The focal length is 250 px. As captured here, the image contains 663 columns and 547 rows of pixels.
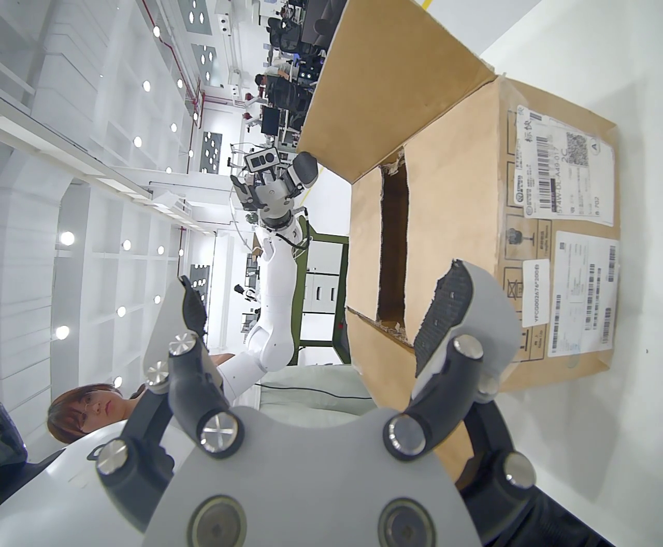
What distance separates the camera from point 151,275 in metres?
6.331

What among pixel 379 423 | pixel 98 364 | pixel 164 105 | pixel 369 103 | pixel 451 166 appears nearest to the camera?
pixel 379 423

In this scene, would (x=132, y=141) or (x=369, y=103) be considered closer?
(x=369, y=103)

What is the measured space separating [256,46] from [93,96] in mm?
3213

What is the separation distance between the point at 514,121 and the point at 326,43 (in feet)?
12.691

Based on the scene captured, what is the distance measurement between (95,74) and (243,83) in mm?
3089

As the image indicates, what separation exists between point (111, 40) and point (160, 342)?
6.573 m

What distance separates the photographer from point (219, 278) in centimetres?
717.2

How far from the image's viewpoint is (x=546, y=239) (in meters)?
0.177

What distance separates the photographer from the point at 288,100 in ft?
13.066

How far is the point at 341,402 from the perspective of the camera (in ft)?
3.012

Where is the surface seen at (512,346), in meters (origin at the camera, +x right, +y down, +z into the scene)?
(0.058, 0.026, 0.071)

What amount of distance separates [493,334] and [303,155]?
1.342ft

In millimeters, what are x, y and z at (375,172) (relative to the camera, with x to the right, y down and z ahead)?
(81, -135, 366)

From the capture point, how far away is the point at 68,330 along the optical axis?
4.243 m

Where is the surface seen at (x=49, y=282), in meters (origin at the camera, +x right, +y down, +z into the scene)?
(-4.660, 0.336, 3.953)

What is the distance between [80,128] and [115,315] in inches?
144.11

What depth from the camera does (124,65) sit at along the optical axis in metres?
4.315

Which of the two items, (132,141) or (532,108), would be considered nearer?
(532,108)

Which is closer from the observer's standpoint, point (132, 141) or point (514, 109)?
point (514, 109)

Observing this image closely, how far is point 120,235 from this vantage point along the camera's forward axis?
5.319 meters

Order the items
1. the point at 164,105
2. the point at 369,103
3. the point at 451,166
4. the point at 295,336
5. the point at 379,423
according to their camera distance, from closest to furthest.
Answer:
1. the point at 379,423
2. the point at 451,166
3. the point at 369,103
4. the point at 295,336
5. the point at 164,105

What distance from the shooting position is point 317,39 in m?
2.909
